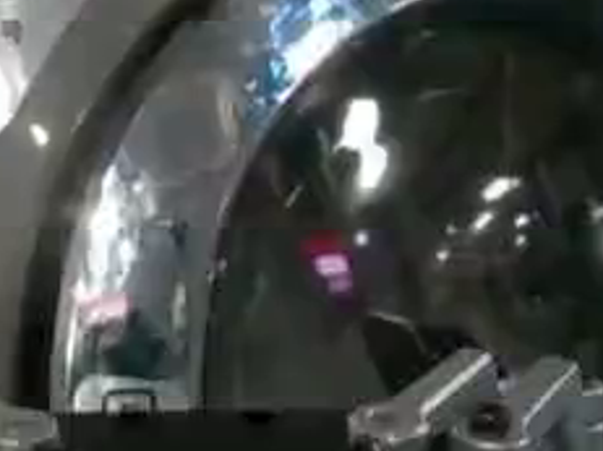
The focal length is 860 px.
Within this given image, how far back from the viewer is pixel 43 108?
1.421 ft

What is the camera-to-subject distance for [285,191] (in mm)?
487

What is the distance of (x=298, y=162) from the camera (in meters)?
0.483

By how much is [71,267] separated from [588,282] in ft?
1.039

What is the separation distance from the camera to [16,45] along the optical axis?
43.2 centimetres

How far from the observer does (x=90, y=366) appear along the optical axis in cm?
42.0

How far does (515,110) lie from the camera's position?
1.791 ft

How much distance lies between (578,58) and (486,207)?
10.6 centimetres

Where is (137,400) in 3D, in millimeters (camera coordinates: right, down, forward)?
(-81, 85, 423)

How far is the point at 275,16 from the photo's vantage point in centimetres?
45.8

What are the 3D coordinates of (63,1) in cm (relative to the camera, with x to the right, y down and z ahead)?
(-12.7, -12.0, 44.0)

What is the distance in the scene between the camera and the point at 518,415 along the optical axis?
0.575 ft

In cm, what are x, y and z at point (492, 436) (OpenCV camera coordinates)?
(3.3, 3.8, 16.9)

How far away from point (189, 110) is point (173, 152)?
24mm

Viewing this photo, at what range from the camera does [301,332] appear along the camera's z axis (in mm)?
495

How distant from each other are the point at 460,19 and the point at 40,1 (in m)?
0.240

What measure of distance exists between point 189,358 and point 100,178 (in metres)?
0.100

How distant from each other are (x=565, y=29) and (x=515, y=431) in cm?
41.2
